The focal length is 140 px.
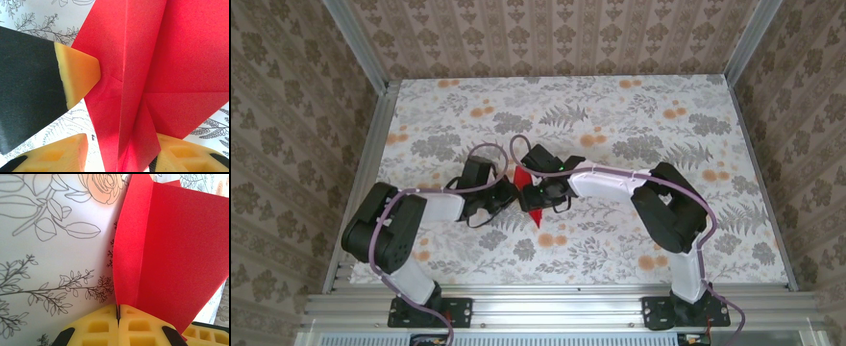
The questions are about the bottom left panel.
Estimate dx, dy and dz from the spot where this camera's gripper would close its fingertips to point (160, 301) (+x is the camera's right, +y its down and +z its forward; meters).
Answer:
(0.030, -0.005, 0.006)

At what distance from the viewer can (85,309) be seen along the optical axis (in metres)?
0.08

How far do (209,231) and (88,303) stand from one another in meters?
0.09

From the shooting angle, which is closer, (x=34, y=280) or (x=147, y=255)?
(x=34, y=280)

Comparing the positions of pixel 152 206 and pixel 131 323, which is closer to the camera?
pixel 131 323

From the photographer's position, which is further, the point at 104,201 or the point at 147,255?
the point at 147,255

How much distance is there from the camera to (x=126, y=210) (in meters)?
0.09

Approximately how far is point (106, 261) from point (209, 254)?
6.3cm

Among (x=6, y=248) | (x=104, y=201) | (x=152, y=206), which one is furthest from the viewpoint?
(x=152, y=206)

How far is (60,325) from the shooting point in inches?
2.91

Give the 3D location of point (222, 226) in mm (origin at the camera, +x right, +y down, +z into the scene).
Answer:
(62, -20, 80)

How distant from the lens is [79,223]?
0.07m

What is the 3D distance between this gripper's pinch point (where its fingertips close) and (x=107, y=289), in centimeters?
1.6

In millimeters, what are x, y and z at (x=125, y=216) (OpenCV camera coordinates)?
(6, -27, 86)

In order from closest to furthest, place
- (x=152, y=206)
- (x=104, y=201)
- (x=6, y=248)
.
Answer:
(x=6, y=248)
(x=104, y=201)
(x=152, y=206)

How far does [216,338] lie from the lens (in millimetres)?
114

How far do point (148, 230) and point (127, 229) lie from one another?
20 millimetres

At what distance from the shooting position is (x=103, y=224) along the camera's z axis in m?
0.08

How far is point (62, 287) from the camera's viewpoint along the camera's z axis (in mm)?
70

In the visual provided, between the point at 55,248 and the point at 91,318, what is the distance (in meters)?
0.04

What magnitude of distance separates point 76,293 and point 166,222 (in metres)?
0.07

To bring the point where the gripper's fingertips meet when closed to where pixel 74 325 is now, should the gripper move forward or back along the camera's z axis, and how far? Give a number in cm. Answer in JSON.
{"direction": "back", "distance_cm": 2.9}

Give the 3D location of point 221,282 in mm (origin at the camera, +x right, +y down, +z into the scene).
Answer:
(63, 13, 82)

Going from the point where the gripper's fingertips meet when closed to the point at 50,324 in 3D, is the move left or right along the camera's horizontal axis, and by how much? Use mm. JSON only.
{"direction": "left", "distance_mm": 35}

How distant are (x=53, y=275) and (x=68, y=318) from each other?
0.088ft

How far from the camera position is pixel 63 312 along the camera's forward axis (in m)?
0.07

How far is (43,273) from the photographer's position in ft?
0.20
